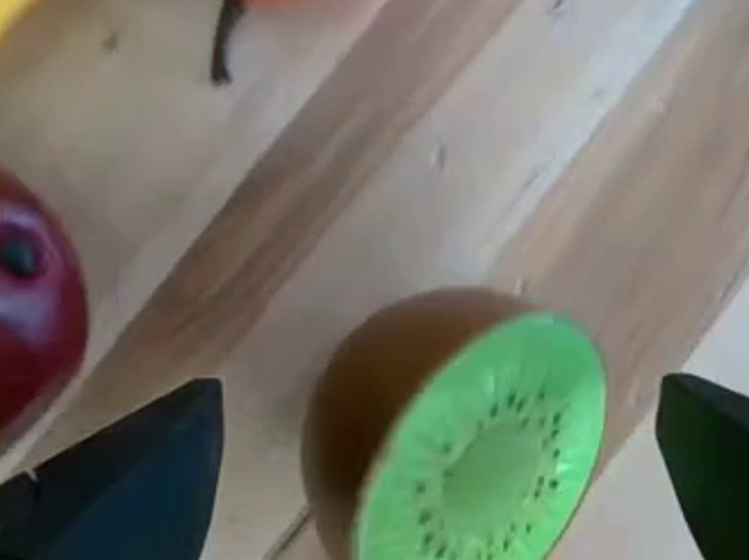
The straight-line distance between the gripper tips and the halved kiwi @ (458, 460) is 1.1 cm.
